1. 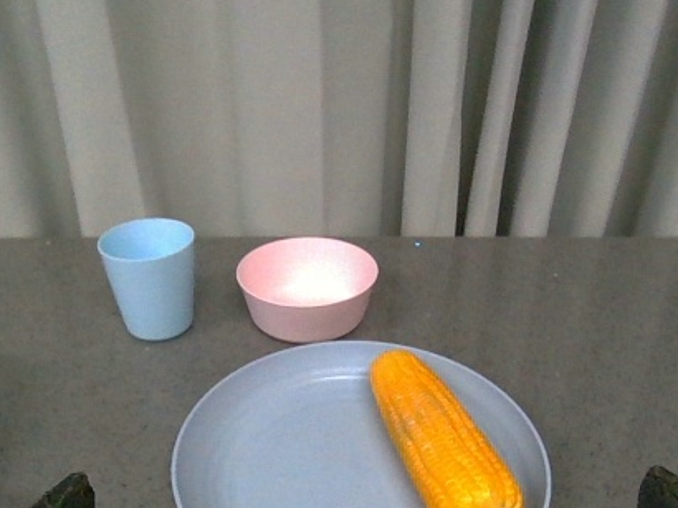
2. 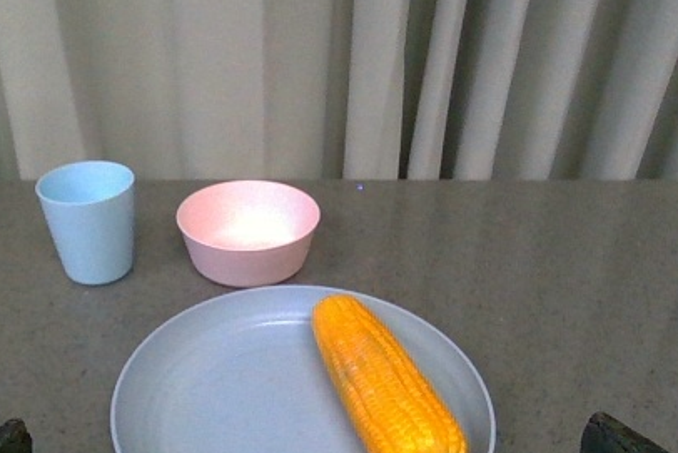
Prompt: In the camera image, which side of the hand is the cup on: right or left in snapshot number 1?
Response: Left.

